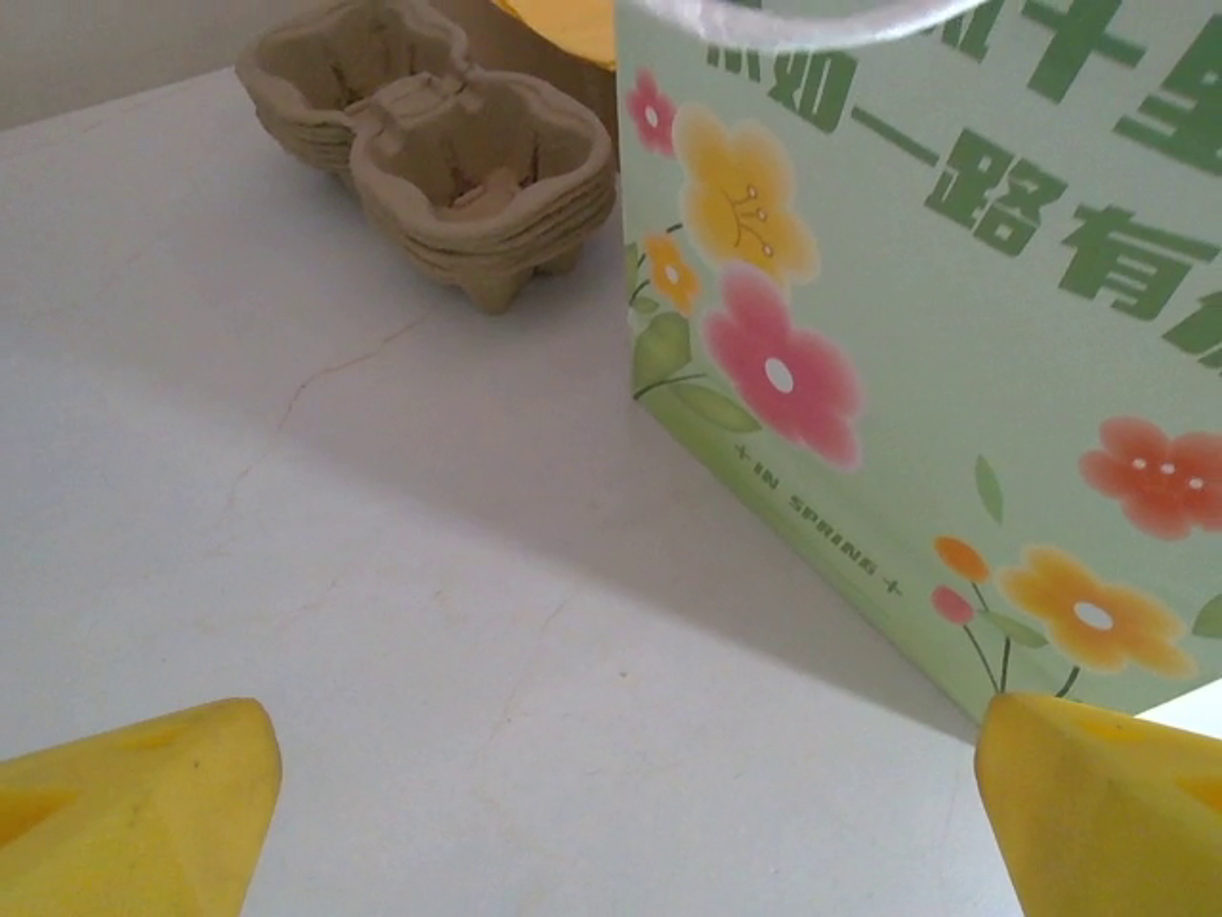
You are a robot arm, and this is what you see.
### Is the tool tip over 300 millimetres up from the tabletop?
no

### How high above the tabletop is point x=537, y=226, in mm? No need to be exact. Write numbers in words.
sixty millimetres

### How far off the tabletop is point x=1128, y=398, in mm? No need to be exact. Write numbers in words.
one hundred fifty-nine millimetres

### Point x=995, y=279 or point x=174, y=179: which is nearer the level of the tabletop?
point x=174, y=179

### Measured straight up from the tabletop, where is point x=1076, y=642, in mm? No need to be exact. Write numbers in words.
eighty-one millimetres

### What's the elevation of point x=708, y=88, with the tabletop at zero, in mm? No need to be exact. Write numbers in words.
one hundred sixty-seven millimetres

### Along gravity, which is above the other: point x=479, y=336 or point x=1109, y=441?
point x=1109, y=441

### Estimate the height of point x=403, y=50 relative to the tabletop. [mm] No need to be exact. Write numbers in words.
fifty-four millimetres

